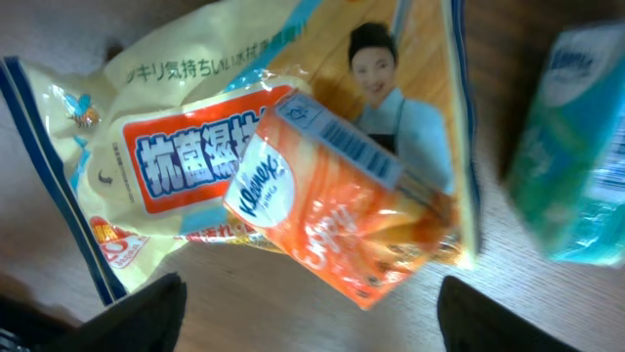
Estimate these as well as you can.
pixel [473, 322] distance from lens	0.075 m
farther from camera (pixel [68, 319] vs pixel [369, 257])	pixel [68, 319]
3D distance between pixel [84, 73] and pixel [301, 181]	0.158 m
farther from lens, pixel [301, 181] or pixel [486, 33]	pixel [486, 33]
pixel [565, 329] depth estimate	0.176 m
